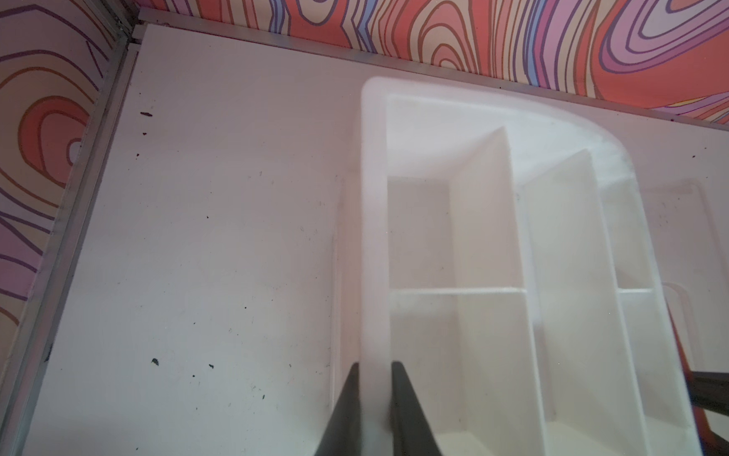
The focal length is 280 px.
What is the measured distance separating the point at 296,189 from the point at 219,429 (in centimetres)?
25.4

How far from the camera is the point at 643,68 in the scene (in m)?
0.429

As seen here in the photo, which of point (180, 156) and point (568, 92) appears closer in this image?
point (180, 156)

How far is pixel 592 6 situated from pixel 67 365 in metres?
0.725

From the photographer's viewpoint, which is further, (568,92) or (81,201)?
(568,92)

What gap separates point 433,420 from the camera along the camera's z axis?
0.182m

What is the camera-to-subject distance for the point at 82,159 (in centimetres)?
36.6

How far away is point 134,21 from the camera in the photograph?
0.401m

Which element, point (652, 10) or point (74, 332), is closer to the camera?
point (74, 332)

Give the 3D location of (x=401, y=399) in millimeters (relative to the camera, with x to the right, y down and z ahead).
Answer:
(10, 43, 76)

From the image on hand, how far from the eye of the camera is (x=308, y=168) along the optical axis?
0.367 metres

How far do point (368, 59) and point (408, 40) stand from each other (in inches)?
2.59

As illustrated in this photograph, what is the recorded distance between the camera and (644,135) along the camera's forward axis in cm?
46.8

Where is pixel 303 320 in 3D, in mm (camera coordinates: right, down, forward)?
(-69, 99, 326)

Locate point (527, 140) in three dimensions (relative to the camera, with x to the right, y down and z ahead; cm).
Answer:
(9.4, -4.7, 15.5)

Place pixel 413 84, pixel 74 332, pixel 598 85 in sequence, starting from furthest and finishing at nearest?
pixel 598 85, pixel 74 332, pixel 413 84

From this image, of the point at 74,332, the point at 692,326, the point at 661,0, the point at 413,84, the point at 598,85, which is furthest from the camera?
the point at 598,85

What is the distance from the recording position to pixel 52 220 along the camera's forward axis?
1.147 feet

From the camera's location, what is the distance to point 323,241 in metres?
0.349

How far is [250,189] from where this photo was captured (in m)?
0.351

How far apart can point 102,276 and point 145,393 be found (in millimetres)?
123

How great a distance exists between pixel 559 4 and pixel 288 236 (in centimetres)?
45.6

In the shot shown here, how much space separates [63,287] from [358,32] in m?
0.468
